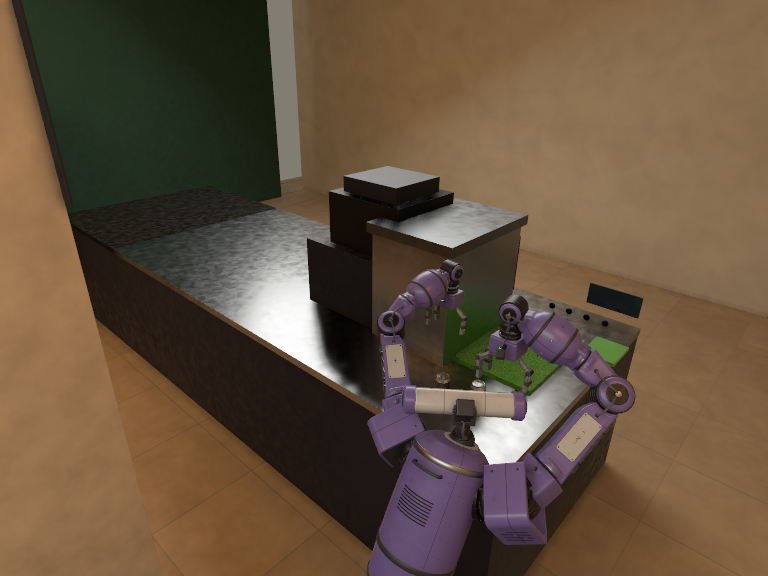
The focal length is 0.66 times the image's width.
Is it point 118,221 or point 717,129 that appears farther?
point 717,129

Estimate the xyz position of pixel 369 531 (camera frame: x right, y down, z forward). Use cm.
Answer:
(-7.1, 118.6, 249.0)

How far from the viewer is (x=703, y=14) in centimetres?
441.9

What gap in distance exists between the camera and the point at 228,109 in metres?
7.252

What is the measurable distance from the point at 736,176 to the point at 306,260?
3962 millimetres

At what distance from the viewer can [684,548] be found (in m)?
2.566

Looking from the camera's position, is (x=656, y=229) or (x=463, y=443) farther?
(x=656, y=229)

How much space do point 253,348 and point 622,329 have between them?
1.959 meters

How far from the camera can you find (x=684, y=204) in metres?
4.972

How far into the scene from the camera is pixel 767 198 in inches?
177.75

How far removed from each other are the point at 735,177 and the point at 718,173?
14.0 centimetres

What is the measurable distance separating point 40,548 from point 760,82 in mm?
5568

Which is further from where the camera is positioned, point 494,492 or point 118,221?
point 118,221

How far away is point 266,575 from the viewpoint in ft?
7.906

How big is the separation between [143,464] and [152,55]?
529.3 cm

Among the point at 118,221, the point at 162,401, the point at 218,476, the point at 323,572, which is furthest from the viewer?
the point at 118,221

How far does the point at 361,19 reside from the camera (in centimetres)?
692.1

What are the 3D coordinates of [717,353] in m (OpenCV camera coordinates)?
(2.751, 0.540, 4.218)

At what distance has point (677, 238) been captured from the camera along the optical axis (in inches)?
201.12

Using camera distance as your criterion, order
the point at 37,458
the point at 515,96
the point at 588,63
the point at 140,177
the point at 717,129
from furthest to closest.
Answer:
the point at 140,177
the point at 515,96
the point at 588,63
the point at 717,129
the point at 37,458

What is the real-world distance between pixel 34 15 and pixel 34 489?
6.003 m

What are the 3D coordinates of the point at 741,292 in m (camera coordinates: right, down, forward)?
(3.409, 0.043, 4.876)

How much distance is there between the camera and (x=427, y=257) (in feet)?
7.278
